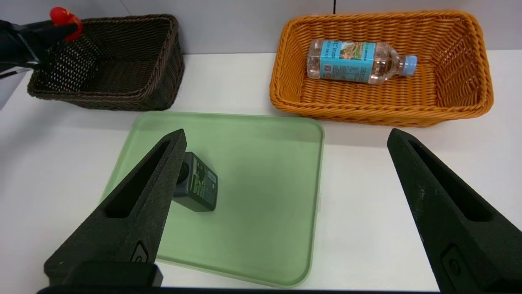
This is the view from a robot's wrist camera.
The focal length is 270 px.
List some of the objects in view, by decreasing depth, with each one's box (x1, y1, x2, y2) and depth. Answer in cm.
dark brown wicker basket: [28, 15, 184, 111]; 62.7 cm
clear plastic bottle: [307, 40, 417, 85]; 42.4 cm
orange wicker basket: [270, 11, 493, 127]; 40.6 cm
green tray: [102, 111, 324, 287]; 40.5 cm

